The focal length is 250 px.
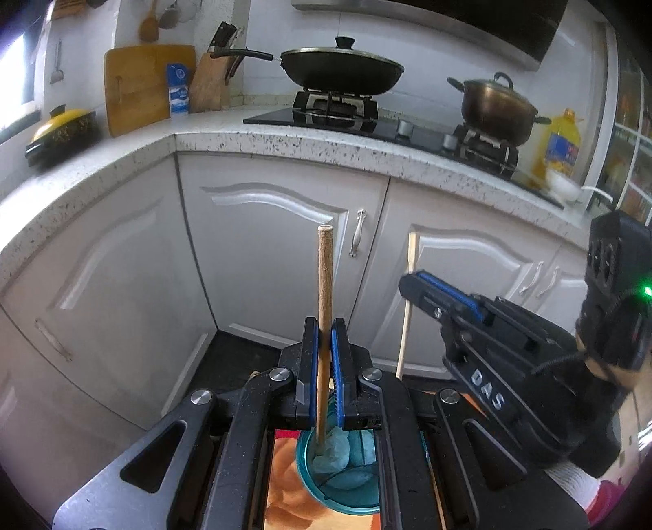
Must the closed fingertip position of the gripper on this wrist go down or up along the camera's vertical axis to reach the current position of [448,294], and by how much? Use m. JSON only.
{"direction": "up", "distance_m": 0.019}

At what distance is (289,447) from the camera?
257 millimetres

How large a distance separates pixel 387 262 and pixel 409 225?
10.0 cm

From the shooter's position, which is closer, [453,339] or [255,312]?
[453,339]

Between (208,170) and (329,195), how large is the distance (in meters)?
0.259

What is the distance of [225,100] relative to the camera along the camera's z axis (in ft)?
2.205

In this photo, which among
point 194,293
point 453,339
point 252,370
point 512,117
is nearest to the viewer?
point 453,339

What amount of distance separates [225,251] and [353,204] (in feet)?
1.141

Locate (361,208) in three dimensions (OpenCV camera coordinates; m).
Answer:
(0.071, -0.108, 0.456)

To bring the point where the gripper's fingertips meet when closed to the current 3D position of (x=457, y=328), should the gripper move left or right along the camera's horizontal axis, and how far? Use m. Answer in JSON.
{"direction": "right", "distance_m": 0.059}

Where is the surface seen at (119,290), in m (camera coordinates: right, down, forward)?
(-0.400, 0.047, 0.374)

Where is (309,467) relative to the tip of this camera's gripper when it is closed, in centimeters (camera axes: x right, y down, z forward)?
(-1.1, 13.5, 3.3)

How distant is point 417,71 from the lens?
655 millimetres

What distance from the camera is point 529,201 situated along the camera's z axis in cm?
33.6

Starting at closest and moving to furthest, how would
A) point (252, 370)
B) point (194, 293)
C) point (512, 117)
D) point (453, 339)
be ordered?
point (453, 339) → point (512, 117) → point (194, 293) → point (252, 370)

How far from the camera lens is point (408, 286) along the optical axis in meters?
0.155

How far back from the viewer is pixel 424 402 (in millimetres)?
69

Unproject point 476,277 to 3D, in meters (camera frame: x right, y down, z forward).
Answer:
(0.348, 0.025, 0.494)

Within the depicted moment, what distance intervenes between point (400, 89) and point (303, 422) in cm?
99.7

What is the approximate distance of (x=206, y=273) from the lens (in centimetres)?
67.7

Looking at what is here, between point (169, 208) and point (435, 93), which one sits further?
point (435, 93)

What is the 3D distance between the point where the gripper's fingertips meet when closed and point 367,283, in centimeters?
45.4

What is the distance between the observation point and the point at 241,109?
66.9 centimetres

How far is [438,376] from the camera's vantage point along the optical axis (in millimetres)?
771

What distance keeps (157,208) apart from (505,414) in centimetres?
59.6

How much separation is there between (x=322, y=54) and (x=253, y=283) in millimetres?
590
